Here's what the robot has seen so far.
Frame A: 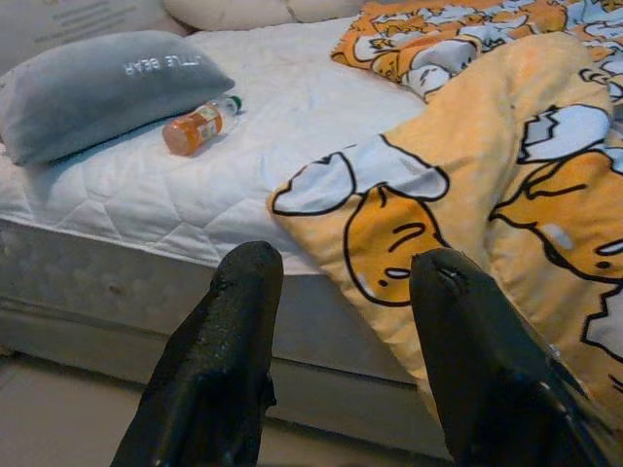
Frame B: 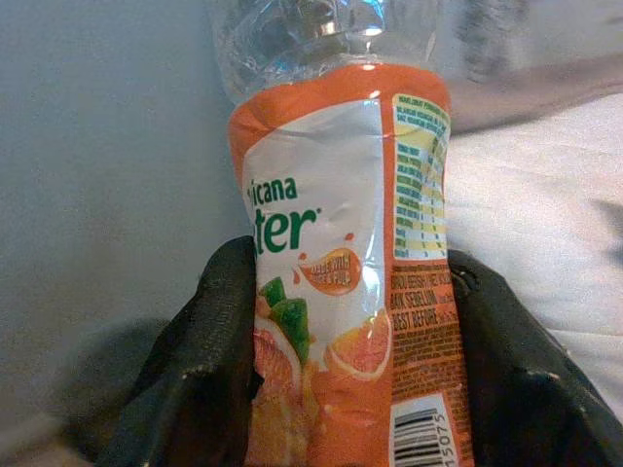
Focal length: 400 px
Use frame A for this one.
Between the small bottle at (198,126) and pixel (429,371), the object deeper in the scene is the small bottle at (198,126).
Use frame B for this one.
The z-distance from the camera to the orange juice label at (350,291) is 0.066 m.
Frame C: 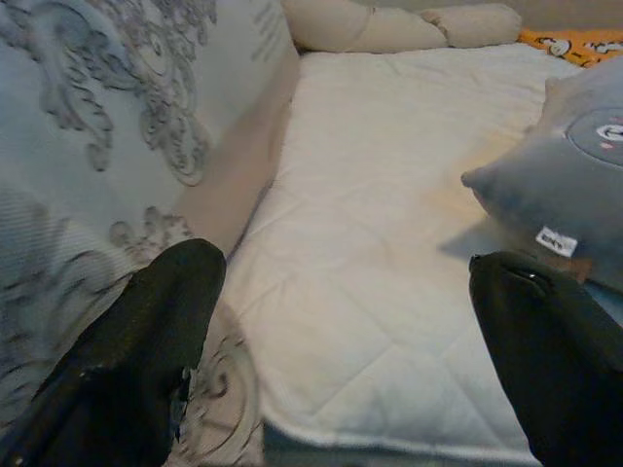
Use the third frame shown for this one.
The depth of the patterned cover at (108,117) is 0.267 m.
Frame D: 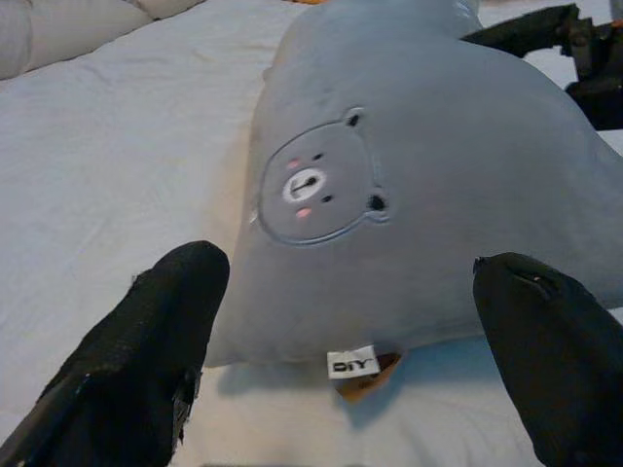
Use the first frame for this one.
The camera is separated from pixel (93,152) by 0.680 m.
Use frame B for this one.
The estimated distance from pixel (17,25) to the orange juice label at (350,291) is 0.549 m.
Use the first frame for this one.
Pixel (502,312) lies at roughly 0.069 m from the camera.
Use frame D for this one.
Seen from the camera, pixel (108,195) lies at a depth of 0.433 m.
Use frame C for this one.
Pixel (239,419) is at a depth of 0.282 m.
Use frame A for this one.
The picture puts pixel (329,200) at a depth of 0.475 m.
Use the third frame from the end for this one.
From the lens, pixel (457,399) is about 0.069 m away.
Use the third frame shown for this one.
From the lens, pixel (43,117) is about 0.215 m away.
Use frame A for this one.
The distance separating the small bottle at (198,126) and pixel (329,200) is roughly 0.275 m.
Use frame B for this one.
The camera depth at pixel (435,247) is 0.074 m.
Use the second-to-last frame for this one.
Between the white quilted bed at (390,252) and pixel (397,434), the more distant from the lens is the white quilted bed at (390,252).
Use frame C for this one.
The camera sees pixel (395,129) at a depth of 0.662 m.
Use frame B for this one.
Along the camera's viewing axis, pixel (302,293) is 0.069 m out.
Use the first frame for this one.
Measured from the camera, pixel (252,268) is 0.083 m away.
